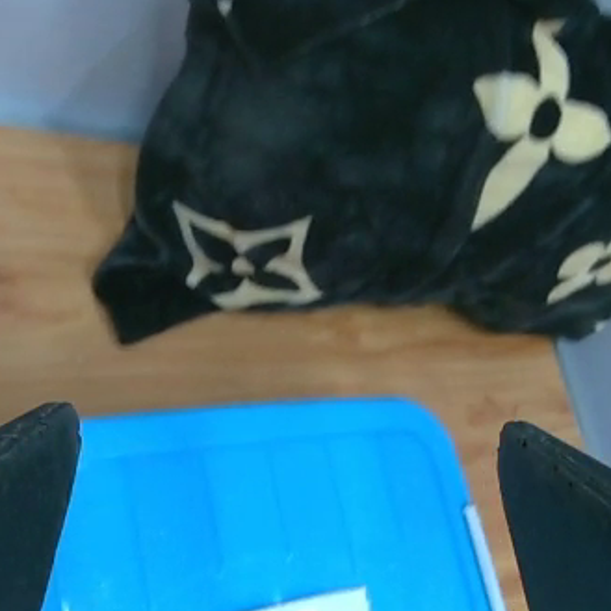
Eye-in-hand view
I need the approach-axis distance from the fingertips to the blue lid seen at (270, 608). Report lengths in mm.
51 millimetres
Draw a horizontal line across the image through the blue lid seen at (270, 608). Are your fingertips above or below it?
above
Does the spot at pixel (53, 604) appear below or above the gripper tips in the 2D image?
below
